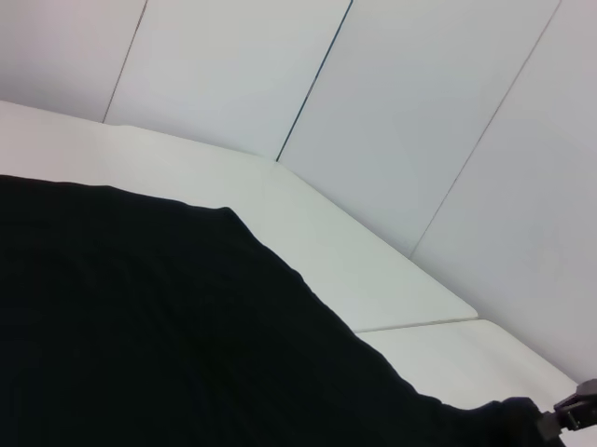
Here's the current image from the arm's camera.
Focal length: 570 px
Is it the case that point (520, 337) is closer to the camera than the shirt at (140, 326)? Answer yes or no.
No.
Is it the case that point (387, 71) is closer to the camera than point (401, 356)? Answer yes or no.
No.
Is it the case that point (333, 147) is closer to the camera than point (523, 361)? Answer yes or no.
No.
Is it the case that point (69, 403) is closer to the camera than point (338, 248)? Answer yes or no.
Yes.
